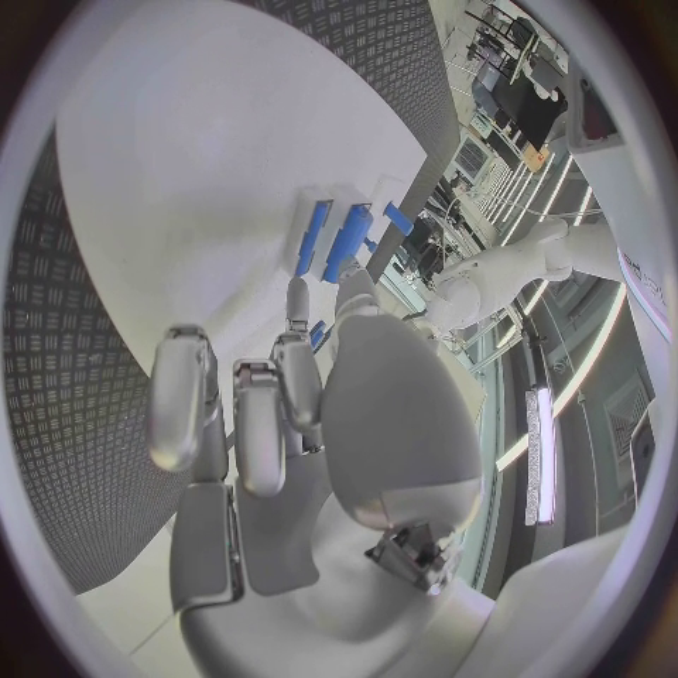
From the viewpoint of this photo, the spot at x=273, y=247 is 11.8 cm away.
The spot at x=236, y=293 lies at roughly 11.5 cm from the camera.
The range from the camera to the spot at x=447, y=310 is 32.0 cm.
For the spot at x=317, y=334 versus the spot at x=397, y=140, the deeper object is the spot at x=317, y=334.
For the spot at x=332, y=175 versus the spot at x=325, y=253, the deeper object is the spot at x=325, y=253.
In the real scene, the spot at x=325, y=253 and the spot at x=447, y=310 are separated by 27.8 cm, point to point.
